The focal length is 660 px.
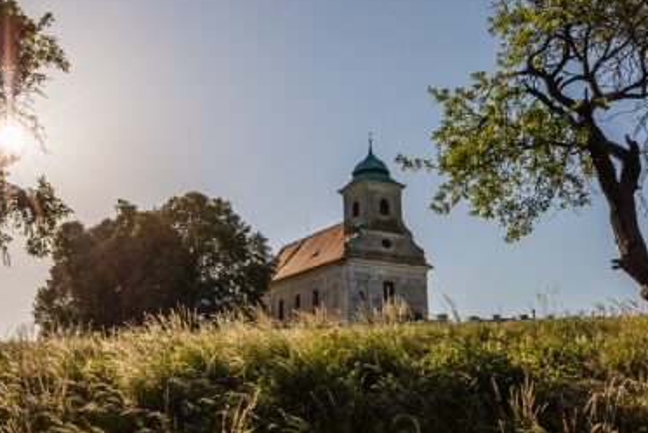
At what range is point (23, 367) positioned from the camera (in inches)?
357

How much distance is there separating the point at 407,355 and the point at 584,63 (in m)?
4.84

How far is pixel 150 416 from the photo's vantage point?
768 centimetres

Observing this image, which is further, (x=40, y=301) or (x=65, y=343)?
(x=40, y=301)

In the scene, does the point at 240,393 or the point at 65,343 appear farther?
the point at 65,343

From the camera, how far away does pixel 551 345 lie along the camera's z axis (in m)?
9.59

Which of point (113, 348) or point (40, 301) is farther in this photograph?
point (40, 301)

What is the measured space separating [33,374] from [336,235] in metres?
45.9

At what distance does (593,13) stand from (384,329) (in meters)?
5.43

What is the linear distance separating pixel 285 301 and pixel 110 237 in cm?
2422

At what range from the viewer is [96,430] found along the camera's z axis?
688 centimetres

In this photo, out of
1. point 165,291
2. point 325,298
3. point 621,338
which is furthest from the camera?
point 325,298

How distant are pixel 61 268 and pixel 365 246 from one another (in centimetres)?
2270

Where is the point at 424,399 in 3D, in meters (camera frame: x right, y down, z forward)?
(1.18, 2.16, 7.83)

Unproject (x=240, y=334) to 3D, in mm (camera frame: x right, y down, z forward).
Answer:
(-1302, 1836, 10101)

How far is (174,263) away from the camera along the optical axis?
3179 cm

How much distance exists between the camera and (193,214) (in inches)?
1361

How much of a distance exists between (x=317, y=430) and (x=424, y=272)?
4589 centimetres

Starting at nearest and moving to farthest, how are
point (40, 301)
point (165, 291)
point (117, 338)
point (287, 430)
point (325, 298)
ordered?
point (287, 430), point (117, 338), point (165, 291), point (40, 301), point (325, 298)

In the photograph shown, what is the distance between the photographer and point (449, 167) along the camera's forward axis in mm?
9900

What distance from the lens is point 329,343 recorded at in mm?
9574

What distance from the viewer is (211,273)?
3338 centimetres

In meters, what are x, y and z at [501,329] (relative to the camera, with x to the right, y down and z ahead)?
(3.07, 1.97, 11.62)
